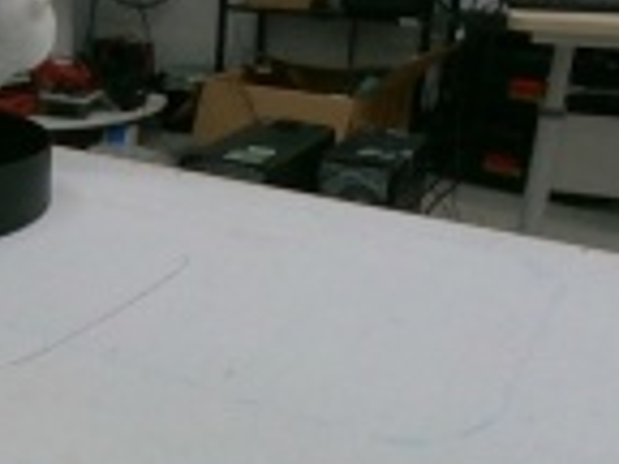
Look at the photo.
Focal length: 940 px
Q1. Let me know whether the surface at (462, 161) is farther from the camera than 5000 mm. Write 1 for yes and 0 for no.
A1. 0

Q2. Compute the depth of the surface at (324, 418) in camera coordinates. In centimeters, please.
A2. 27.4 cm

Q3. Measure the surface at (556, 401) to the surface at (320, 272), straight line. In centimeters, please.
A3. 11.3 cm

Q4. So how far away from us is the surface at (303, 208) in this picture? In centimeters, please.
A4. 46.3 cm

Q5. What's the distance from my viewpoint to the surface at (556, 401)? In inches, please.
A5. 11.8 in

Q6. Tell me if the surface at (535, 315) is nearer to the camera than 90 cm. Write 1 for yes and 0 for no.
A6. 1

